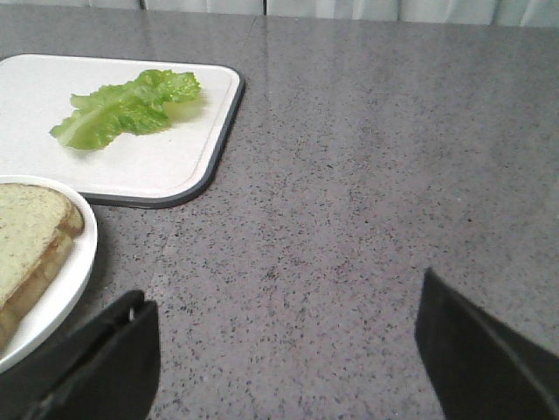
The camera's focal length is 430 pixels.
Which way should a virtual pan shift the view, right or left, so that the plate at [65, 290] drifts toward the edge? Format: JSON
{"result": "right"}

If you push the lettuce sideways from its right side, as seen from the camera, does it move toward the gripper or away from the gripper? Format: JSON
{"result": "away from the gripper"}

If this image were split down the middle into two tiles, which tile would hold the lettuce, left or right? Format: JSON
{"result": "left"}

